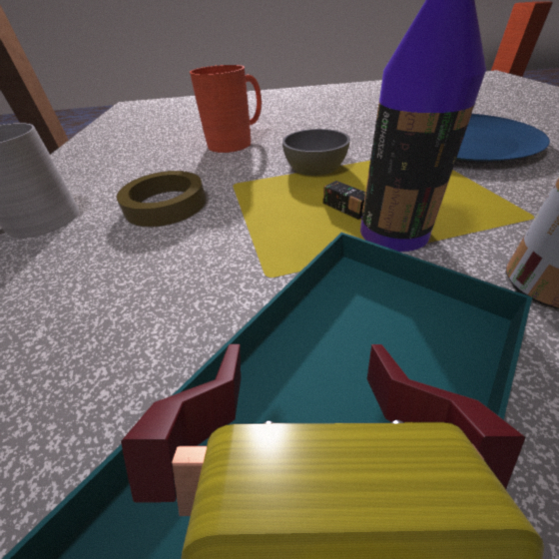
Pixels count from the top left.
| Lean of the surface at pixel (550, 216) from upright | 0 deg |
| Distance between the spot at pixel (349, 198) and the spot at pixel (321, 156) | 101 mm |
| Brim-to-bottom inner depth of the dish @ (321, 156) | 32 mm |
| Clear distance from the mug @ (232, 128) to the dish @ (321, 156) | 97 mm |
